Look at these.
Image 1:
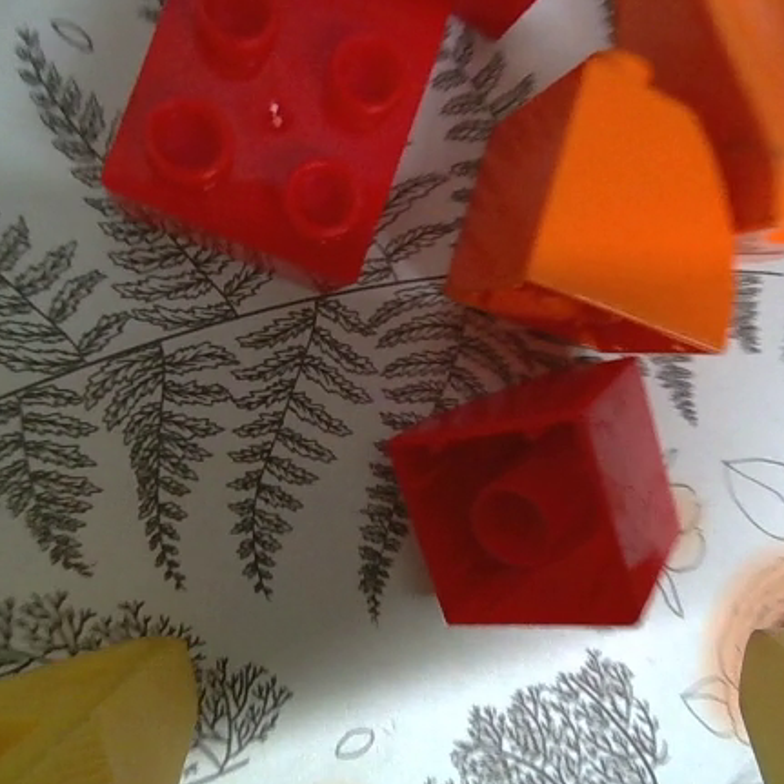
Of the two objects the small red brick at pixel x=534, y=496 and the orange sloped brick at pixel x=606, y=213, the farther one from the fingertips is the orange sloped brick.
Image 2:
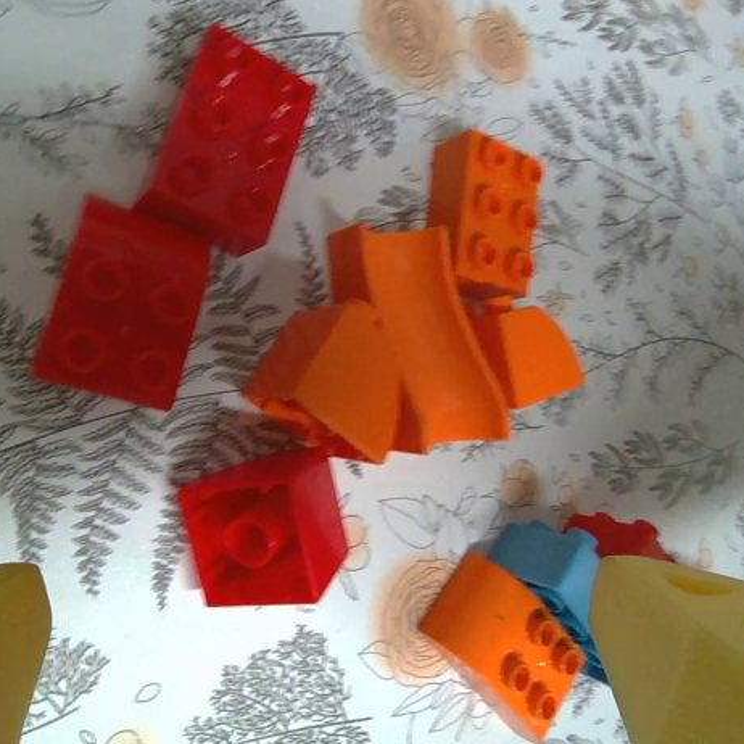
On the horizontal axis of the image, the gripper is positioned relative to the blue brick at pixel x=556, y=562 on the left.
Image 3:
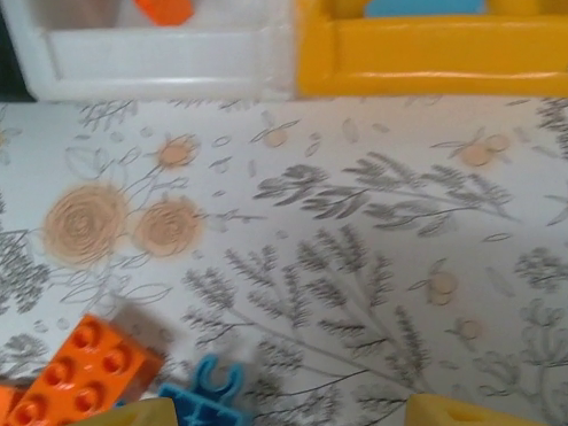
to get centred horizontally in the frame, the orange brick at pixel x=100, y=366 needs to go right.
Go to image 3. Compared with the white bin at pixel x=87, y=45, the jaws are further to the right in the image.
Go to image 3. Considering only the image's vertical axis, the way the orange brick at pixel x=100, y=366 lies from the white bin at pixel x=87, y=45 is down.
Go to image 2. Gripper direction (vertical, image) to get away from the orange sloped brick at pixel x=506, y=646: up.
